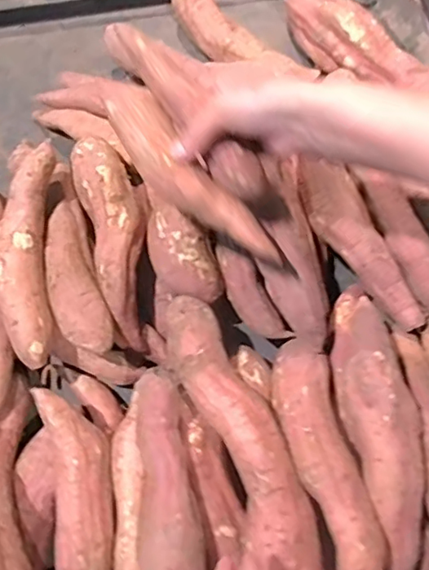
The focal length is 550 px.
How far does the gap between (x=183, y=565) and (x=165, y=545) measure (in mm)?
19

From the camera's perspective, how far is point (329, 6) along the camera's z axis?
65.0 cm

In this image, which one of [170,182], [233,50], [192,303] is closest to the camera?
[170,182]

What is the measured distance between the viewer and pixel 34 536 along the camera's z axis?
0.491 m

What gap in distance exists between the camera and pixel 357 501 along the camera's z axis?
0.433m

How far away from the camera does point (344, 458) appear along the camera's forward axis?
1.477ft

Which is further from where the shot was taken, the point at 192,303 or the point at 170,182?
the point at 192,303

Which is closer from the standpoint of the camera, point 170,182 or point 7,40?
point 170,182

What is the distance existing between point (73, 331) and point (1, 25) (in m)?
0.474

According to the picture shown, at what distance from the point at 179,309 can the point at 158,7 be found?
1.487ft

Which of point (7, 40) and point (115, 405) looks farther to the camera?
point (7, 40)

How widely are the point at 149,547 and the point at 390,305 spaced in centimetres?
30.5

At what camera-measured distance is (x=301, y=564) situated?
0.412 m

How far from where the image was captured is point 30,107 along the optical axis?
2.252 feet

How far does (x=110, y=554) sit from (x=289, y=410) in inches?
7.37

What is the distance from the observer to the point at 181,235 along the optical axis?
0.520 metres

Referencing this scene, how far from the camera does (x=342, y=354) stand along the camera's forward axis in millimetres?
534

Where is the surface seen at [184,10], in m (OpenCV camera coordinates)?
(-0.037, -0.344, 0.690)

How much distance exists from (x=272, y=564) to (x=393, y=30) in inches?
26.13

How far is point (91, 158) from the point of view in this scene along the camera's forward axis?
54.7cm

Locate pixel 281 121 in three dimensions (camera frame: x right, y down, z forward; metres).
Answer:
(0.050, -0.120, 0.405)

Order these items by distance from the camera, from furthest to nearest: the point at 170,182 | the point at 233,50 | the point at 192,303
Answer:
the point at 233,50
the point at 192,303
the point at 170,182

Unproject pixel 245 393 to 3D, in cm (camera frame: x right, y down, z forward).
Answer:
(2.7, 9.2, 47.2)
